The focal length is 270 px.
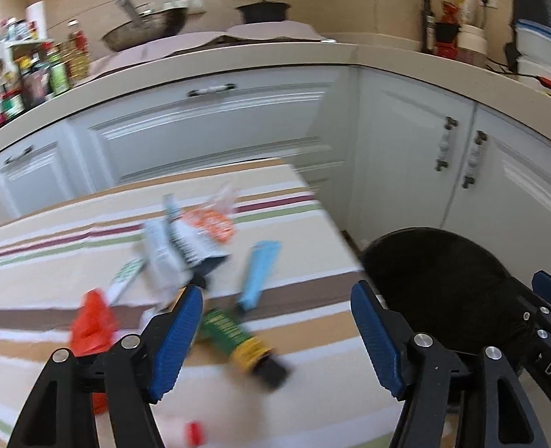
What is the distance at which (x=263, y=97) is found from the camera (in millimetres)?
633

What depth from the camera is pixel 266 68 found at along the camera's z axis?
0.583m

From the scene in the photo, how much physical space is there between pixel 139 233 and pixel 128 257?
39 mm

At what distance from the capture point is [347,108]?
715 millimetres

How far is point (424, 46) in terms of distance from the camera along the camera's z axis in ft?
2.124

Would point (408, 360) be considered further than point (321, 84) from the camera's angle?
No

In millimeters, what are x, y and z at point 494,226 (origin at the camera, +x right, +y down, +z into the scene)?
(411, 5, 369)

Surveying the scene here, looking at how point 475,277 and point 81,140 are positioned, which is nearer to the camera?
point 475,277

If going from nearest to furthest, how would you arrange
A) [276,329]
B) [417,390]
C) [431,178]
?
[417,390] → [276,329] → [431,178]

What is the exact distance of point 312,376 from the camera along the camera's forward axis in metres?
0.153

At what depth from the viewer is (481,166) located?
37.2 centimetres

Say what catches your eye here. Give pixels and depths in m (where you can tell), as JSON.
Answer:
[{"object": "orange-and-white snack wrapper", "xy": [210, 225], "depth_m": 0.260}, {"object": "flat light-blue packet", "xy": [260, 273], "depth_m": 0.214}, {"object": "red cap", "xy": [196, 434], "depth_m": 0.110}, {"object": "black cap", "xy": [271, 372], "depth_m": 0.142}, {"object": "small tabletop", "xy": [36, 277]}, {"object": "crumpled red plastic scrap", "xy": [94, 326], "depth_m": 0.143}]

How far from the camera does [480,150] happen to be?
0.351 m

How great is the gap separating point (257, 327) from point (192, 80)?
587 millimetres

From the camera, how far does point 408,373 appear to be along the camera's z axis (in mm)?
63

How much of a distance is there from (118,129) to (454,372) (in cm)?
73.8

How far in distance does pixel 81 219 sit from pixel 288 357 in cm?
34.6

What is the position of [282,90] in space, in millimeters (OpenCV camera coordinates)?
(19, -352, 636)
